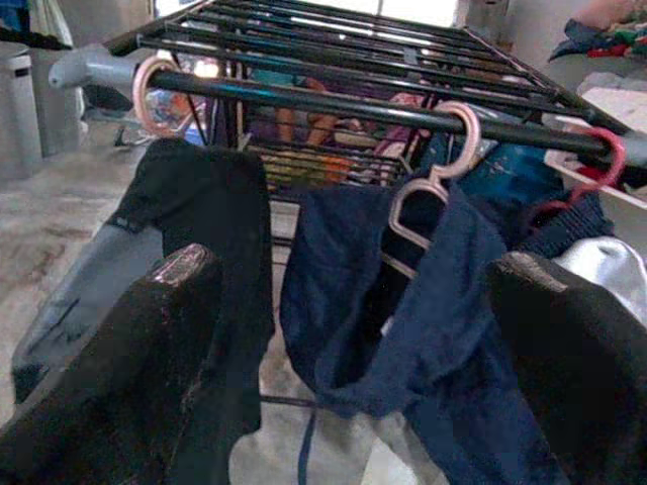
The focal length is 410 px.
- i need the depth for the point at (95, 241)
Reply in plain English.
- The picture puts the point at (95, 241) at a depth of 343 millimetres.
- i need the depth for the point at (440, 360)
Reply in plain English.
- The picture puts the point at (440, 360) at a depth of 358 millimetres.
- i need the depth for the point at (175, 205)
Reply in plain English.
- The picture puts the point at (175, 205) at a depth of 367 millimetres.
- i need the depth for the point at (139, 355)
Reply in plain English.
- The picture puts the point at (139, 355) at a depth of 64 millimetres.
- i need the depth for the point at (562, 108)
Reply in plain English.
- The picture puts the point at (562, 108) at a depth of 471 millimetres.
